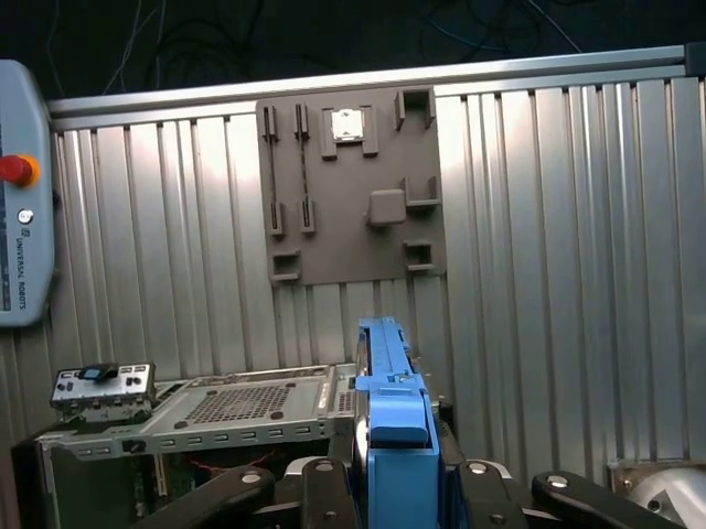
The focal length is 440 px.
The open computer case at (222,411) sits 39 cm from the camera.
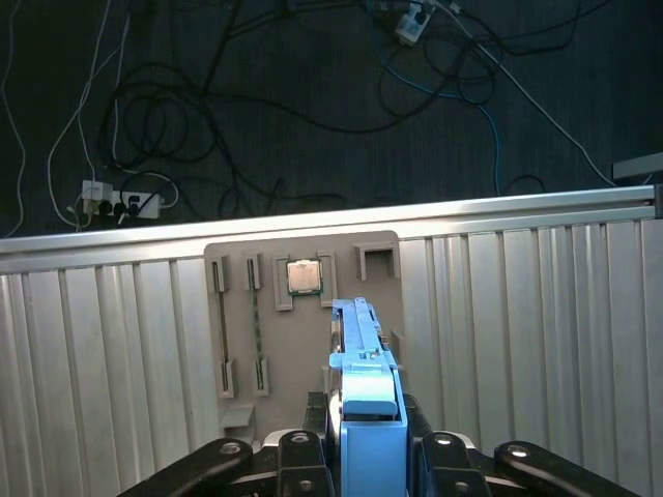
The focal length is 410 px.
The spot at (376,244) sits 41 cm from the camera.
